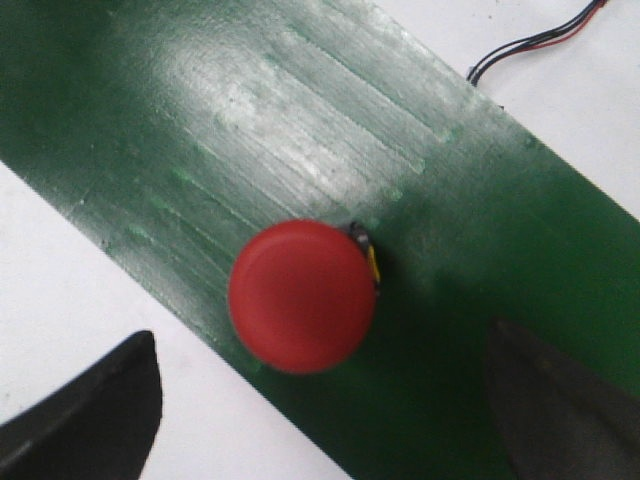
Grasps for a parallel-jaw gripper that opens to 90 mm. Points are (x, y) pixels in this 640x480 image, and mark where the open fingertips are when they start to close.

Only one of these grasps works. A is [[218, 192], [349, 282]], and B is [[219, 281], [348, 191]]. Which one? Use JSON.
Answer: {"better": "B", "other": "finger_hits_object"}

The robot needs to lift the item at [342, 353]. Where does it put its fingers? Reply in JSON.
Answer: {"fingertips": [[237, 217], [388, 349]]}

